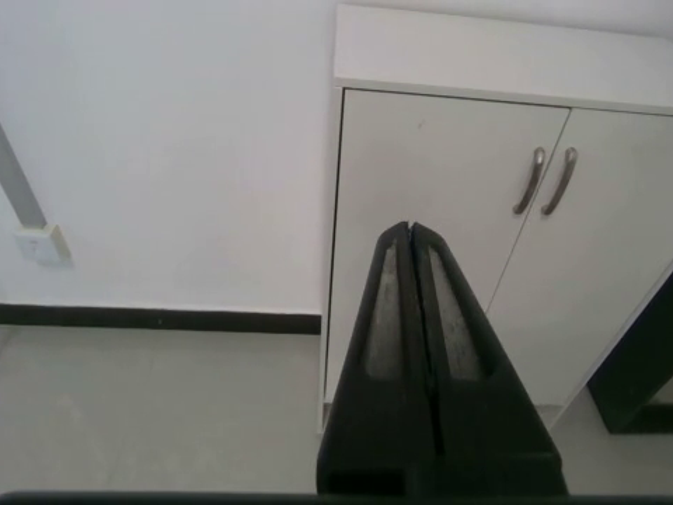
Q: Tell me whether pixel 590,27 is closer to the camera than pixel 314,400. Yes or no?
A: Yes
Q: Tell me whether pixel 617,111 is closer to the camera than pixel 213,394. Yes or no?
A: Yes
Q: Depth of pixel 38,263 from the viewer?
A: 107.8cm
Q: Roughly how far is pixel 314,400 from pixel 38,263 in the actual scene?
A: 69.6cm
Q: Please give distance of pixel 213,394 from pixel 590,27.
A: 106.6cm
